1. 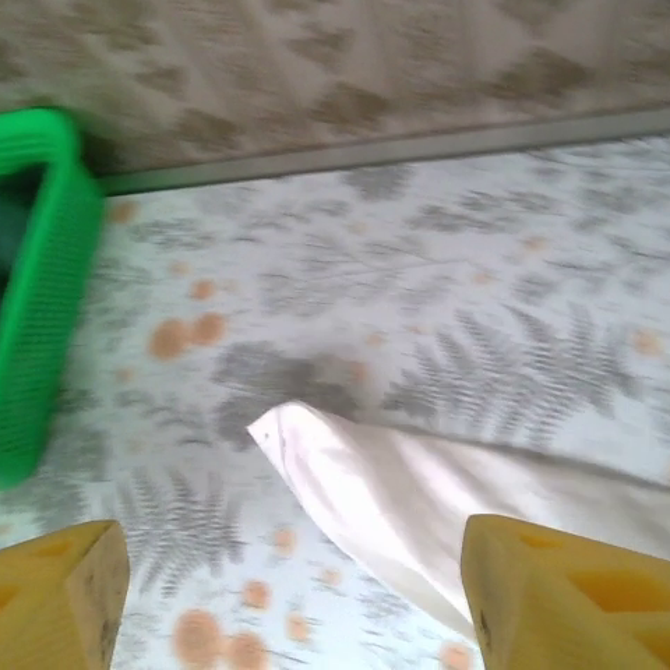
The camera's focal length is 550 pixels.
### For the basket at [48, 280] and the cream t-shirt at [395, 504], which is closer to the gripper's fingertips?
The cream t-shirt.

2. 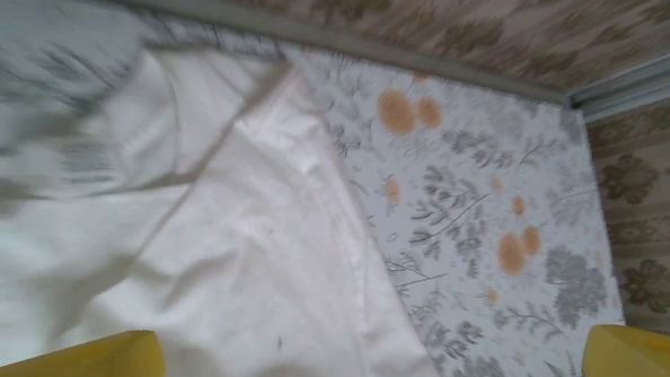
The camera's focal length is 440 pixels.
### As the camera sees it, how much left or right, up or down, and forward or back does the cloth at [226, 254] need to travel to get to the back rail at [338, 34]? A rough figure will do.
Right by 0.06m; up by 0.16m; forward by 0.10m.

